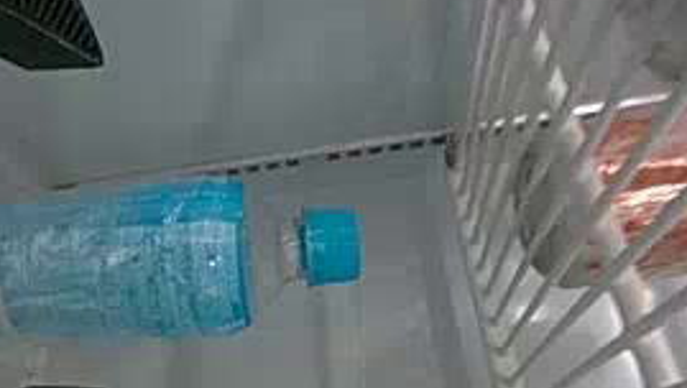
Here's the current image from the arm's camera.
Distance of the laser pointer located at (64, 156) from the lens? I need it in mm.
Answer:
laser pointer not found
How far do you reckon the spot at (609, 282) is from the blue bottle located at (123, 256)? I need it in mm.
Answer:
156 mm
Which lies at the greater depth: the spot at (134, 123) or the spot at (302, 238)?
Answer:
the spot at (134, 123)
